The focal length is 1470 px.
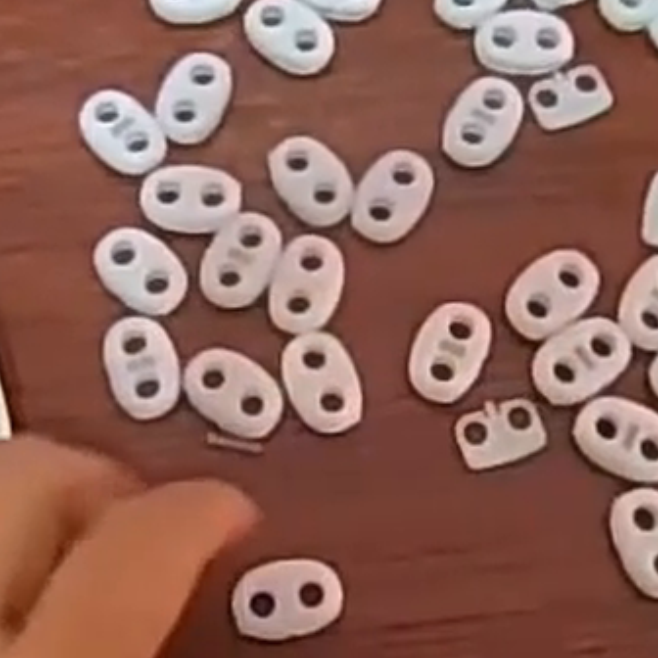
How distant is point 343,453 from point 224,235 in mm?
56

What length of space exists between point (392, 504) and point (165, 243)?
7.6cm

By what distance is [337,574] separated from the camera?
31.1 cm

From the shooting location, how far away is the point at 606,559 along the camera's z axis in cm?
31.4

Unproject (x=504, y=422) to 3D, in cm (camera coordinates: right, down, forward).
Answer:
(3.8, 2.0, 32.2)

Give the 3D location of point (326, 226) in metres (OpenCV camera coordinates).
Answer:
(-0.001, -0.023, 0.333)

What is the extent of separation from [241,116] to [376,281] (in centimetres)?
5.1

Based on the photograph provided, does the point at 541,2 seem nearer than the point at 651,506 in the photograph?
No

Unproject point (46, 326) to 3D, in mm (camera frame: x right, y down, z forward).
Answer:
(-62, -1, 322)

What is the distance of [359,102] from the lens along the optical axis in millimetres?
341

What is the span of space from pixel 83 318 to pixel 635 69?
0.14m

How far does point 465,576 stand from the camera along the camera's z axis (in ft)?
1.03

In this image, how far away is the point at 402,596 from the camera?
12.31 inches

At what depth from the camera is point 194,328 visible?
32.4 cm

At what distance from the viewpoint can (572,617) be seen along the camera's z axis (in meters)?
0.31

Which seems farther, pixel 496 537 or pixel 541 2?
pixel 541 2

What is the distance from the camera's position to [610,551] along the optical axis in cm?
31.5

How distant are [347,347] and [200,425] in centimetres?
3.6

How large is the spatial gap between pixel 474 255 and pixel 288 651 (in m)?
0.10

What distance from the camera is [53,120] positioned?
13.41 inches
